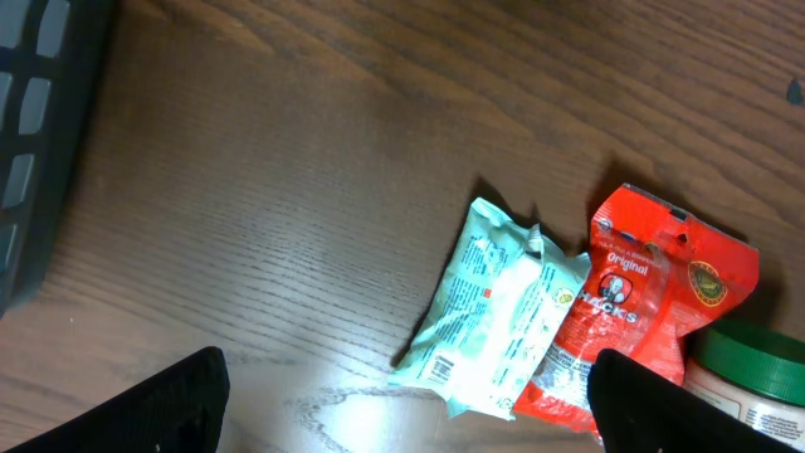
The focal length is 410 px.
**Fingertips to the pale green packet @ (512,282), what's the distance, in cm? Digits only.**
15.5

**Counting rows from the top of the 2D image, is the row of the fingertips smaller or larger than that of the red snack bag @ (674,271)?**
larger

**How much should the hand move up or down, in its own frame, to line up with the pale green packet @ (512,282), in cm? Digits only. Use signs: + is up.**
-6.1

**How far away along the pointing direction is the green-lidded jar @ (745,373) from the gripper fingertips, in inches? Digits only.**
3.9

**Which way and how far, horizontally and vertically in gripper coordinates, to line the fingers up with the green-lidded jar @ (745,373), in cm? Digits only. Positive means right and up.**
(19.1, -10.2)

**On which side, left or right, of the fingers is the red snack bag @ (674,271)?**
right

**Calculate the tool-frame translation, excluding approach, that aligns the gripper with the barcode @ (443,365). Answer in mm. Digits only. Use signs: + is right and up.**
(24, -114)

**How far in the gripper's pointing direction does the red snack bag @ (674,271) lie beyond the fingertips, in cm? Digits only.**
13.1

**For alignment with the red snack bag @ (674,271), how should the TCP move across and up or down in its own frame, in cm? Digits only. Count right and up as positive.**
(15.8, -5.5)

